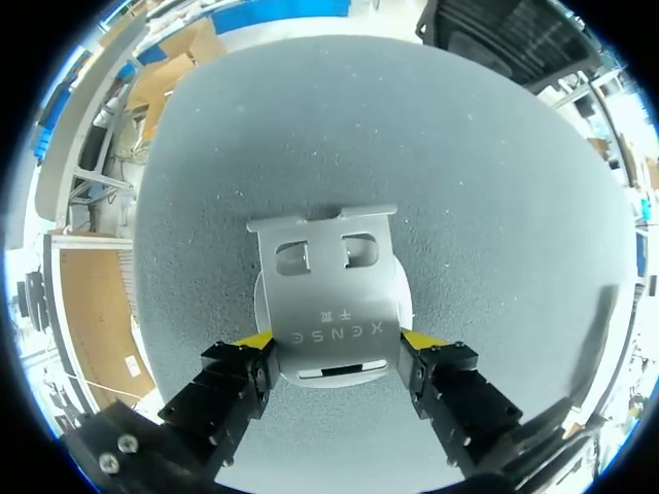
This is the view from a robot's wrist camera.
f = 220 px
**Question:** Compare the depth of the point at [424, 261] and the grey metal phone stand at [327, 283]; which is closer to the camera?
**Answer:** the grey metal phone stand at [327, 283]

